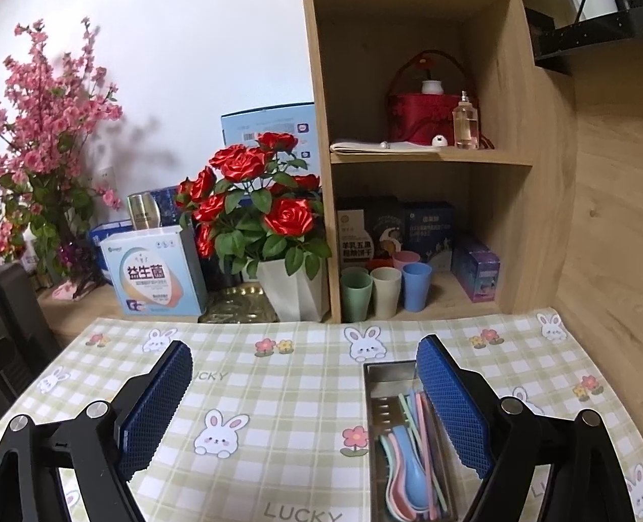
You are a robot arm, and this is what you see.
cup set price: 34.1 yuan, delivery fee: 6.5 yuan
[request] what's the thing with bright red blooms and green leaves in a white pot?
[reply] a potted rose plant
[request] Is the point seen at (423, 432) at less than 0.3 m from the camera? Answer yes or no.
[reply] No
[request] What's the distance from my viewpoint to the metal utensil tray seen at (383, 412)?
[reply] 0.434 m
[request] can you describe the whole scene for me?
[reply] a table with a green and white checked cover printed with bunnies and flowers fills the front, with two black gripper fingers with blue pads reaching in. a metal tray on it holds pastel utensils. behind it are flowers, some boxes and a wooden shelf unit with cups, a red bag and a bottle.
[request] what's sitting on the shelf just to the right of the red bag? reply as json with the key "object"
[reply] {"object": "clear glass bottle"}
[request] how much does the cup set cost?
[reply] 34.1 yuan
[request] What's the camera depth reading for the checked bunny mat seen at (286, 457)?
[reply] 0.369 m
